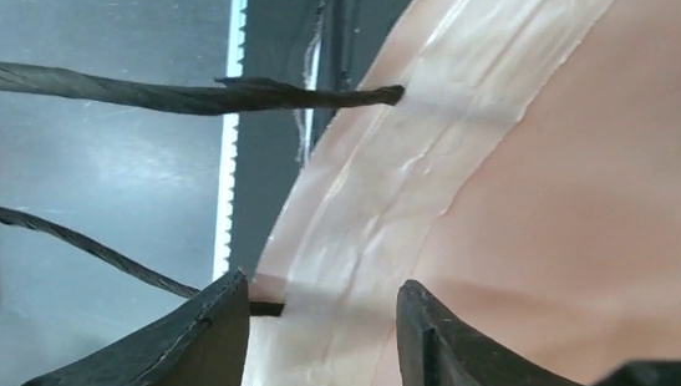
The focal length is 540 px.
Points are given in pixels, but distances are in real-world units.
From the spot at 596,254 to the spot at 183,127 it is 29.6 cm.
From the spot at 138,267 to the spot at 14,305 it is 16.7 cm.
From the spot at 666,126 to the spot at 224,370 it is 16.1 cm.
